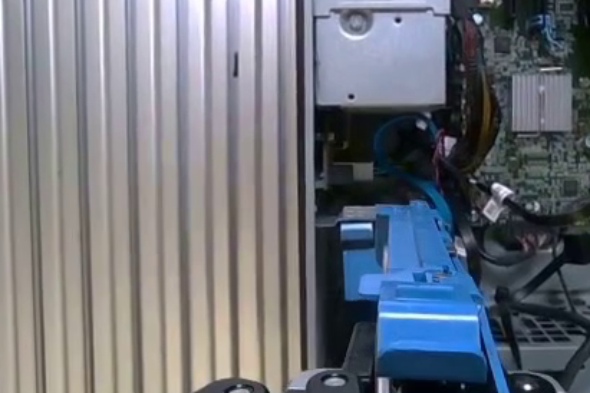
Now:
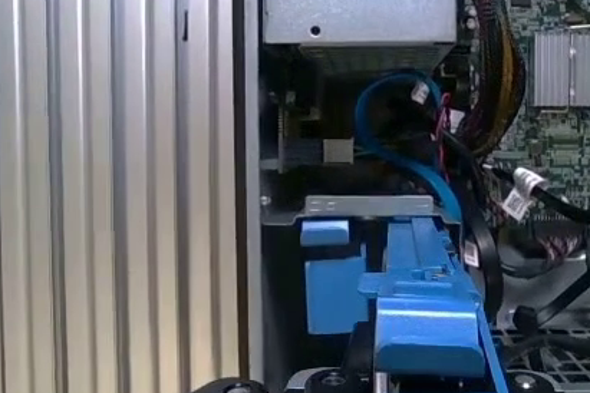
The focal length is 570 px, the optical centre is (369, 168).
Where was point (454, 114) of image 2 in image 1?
[448, 140]
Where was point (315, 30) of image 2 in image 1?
[350, 97]
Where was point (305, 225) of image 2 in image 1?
[343, 226]
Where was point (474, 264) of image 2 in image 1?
[463, 254]
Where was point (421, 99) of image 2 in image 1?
[423, 127]
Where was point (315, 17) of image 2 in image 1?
[351, 88]
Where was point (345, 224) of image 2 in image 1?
[370, 225]
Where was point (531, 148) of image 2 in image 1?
[510, 164]
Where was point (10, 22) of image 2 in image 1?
[97, 63]
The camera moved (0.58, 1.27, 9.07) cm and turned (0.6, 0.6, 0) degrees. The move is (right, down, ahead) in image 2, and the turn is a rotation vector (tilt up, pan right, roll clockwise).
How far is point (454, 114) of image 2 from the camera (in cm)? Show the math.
In image 1: (448, 140)
Lens distortion: small
Corrected for the turn = (448, 140) rotated by (-0.6, -0.6, 0) degrees = (442, 146)
Parallax in y = 146 − 114 = 32 px
Pixels from centre = 146 − 168 = -22 px
Depth = (focal length × move down − pixels from centre × move ahead) ÷ parallax = (570 × 1.27 − (-22) × 9.07) ÷ 32 = (723.9 − (-199.54)) ÷ 32 = 923.44 ÷ 32 = 28.9 cm
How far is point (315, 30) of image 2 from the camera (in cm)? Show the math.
In image 1: (350, 97)
Lens distortion: small
Corrected for the turn = (350, 97) rotated by (-0.6, -0.6, 0) degrees = (344, 103)
Parallax in y = 103 − 30 = 73 px
Pixels from centre = 103 − 168 = -65 px
Depth = (focal length × move down − pixels from centre × move ahead) ÷ parallax = (570 × 1.27 − (-65) × 9.07) ÷ 73 = (723.9 − (-589.55)) ÷ 73 = 1313.45 ÷ 73 = 18.0 cm
